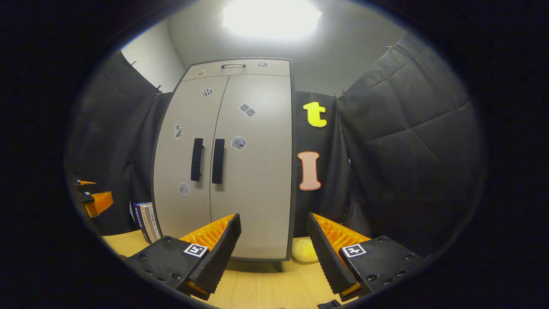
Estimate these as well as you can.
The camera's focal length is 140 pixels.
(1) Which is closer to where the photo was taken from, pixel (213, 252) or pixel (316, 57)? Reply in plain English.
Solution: pixel (213, 252)
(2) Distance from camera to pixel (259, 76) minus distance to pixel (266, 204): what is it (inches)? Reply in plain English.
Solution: 3.1 inches more distance.
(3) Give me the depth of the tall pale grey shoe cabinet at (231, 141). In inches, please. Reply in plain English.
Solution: Around 16.6 inches.
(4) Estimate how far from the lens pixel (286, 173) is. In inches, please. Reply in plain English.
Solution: Roughly 16.5 inches.
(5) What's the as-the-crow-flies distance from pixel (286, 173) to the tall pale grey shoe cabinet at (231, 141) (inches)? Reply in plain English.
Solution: roughly 8.1 inches
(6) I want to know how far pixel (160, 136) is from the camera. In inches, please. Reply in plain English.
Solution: 15.8 inches.
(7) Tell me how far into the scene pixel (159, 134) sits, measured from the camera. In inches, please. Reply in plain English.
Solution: The camera is 15.8 inches from pixel (159, 134).
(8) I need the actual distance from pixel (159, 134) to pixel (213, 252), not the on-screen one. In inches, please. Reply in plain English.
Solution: Looks like 22.4 inches.
